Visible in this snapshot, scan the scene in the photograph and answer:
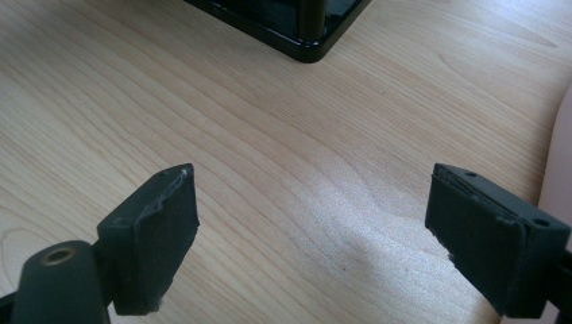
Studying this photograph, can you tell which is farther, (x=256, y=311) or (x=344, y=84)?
(x=344, y=84)

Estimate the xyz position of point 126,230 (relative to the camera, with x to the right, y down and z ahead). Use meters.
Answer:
(-0.033, 0.014, 0.061)

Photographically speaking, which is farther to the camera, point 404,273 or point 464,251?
point 404,273

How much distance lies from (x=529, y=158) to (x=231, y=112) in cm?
16.7

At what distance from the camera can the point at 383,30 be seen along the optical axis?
19.6 cm

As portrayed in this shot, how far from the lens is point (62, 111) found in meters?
0.176

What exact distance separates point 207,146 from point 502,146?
0.163 metres

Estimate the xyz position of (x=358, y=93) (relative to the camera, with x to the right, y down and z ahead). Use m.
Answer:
(0.044, -0.041, 0.176)

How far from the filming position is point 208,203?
151mm

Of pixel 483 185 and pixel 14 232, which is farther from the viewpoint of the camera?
pixel 14 232

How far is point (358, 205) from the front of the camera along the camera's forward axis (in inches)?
5.87

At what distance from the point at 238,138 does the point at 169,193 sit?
0.319 feet

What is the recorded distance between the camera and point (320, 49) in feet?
0.588

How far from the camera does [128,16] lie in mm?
208

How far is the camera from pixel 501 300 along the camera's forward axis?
2.65 inches

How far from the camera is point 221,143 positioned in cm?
16.5

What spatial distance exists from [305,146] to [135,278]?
0.373 feet

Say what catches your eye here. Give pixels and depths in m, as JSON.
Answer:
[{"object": "rack", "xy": [297, 26], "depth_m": 0.172}]
